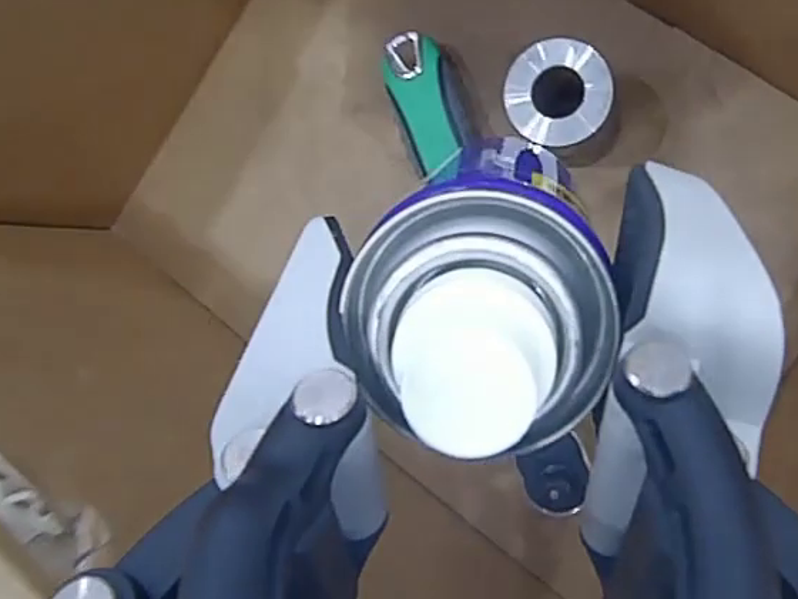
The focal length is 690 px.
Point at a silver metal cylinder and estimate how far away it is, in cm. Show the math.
Position in the image: (560, 83)
Edge pixels: (503, 101), (614, 101)
Size in the image = 614 − 503 = 111 px
Actual size ≈ 3.9 cm
Depth = focal length × actual size ÷ size in the image = 690 × 3.9 ÷ 111 = 24.2 cm
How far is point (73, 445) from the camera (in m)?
0.198
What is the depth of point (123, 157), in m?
0.312
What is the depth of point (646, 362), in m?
0.087
